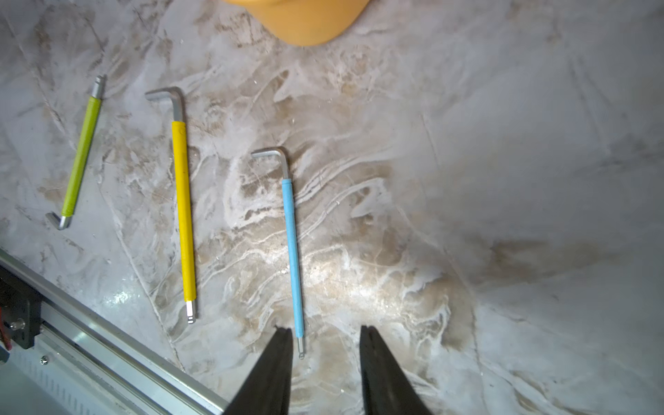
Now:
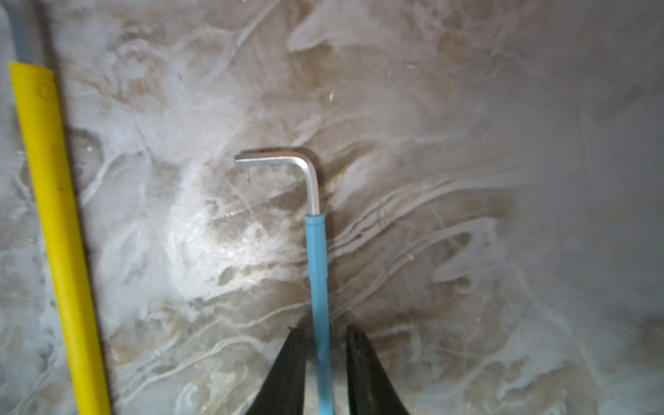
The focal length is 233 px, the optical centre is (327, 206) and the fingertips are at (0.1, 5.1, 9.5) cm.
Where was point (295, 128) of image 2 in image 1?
[277, 137]
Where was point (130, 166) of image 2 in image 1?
[210, 161]
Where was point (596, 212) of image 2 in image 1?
[443, 172]
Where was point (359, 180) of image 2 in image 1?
[308, 161]
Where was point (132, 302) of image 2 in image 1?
[207, 229]
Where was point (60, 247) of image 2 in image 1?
[182, 199]
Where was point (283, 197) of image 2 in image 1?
[273, 172]
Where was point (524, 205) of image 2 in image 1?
[398, 169]
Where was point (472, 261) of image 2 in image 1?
[372, 204]
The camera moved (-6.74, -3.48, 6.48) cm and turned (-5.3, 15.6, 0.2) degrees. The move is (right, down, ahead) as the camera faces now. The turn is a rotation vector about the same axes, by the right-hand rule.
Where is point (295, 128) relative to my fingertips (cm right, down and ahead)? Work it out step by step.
Match in image 1: (277, 137)
Lens distortion: small
Corrected for the turn = (277, 137) rotated by (5.3, -15.6, -0.2) degrees = (201, 104)
Parallax in x = 201 - 295 = -94 px
Pixels from centre = 201 - 327 = -126 px
Depth = (focal length * move right - pixels from centre * move ahead) / parallax = (233 * (-6.74) - (-126) * 6.48) / (-94) = (-1570.42 - (-816.48)) / (-94) = -753.94 / (-94) = 8.0 cm
Right of the camera ~ -1.1 cm
Down from the camera ~ -2.5 cm
Offset = (right, down, depth) - fingertips = (-1.1, -2.5, 8.0) - (0.1, 5.1, 9.5) = (-1.2, -7.6, -1.5) cm
Is that point where the fingertips would close? no
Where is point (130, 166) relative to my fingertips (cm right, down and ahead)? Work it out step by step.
Match in image 1: (210, 161)
Lens distortion: small, but non-square pixels can throw off triangulation
Depth by eye ~ 8.6 cm
Right of the camera = (x - centre x) * depth / focal length = (130 - 327) * 8.6 / 233 = -7.3 cm
Down from the camera = (y - centre y) * depth / focal length = (166 - 206) * 8.6 / 233 = -1.5 cm
Offset = (right, down, depth) - fingertips = (-7.3, -1.5, 8.6) - (0.1, 5.1, 9.5) = (-7.4, -6.6, -0.9) cm
Is that point where the fingertips would close? no
